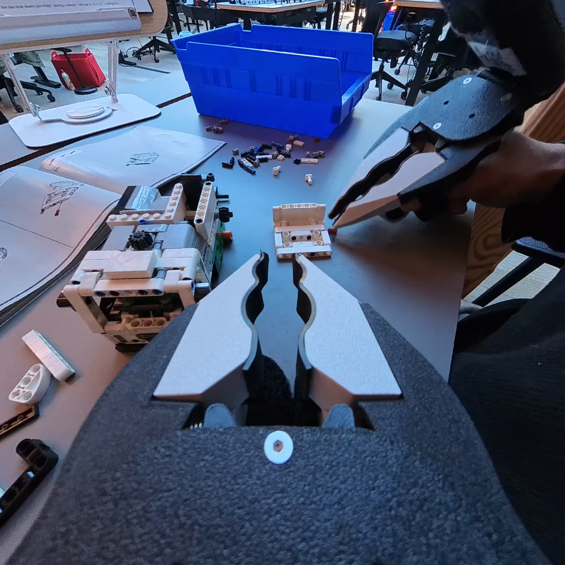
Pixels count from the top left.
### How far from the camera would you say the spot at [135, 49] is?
372.5cm.

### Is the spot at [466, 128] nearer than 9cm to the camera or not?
No.

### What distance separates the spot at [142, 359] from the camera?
7.3cm.

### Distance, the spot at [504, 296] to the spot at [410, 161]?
130.6cm.

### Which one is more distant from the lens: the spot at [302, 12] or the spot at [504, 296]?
The spot at [302, 12].

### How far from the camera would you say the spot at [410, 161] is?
20.6cm.

